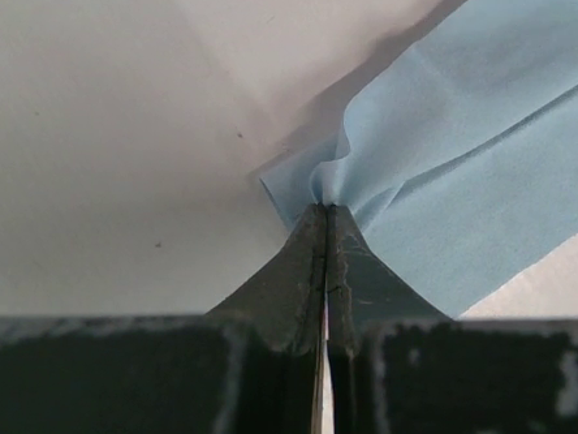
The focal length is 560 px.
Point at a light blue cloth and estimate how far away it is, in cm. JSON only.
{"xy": [516, 124], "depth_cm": 17.3}
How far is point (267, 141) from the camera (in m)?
0.161
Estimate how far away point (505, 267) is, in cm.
17.4
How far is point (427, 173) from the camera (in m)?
0.167
